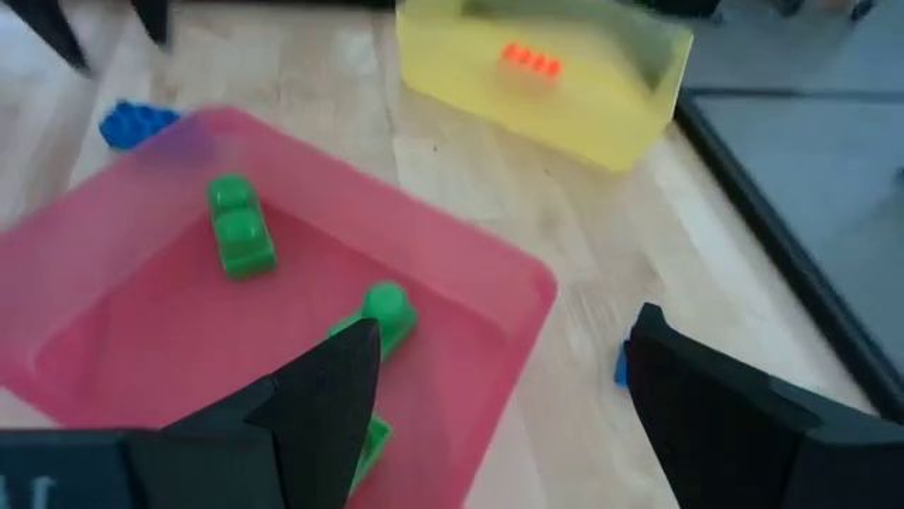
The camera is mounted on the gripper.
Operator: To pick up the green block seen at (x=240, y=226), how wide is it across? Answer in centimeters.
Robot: The green block seen at (x=240, y=226) measures 2.9 centimetres across.
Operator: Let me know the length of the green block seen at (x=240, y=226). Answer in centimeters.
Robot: The longest side of the green block seen at (x=240, y=226) is approximately 6.6 centimetres.
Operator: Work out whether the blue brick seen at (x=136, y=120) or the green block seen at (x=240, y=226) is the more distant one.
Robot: Checking the blue brick seen at (x=136, y=120) against the green block seen at (x=240, y=226), the farther from the camera turns out to be the blue brick.
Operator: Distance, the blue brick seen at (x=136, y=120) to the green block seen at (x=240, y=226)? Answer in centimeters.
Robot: The actual distance between the blue brick seen at (x=136, y=120) and the green block seen at (x=240, y=226) is close to 14.8 centimetres.
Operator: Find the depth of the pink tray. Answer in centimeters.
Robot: In camera coordinates, the pink tray has a depth of 26.6 centimetres.
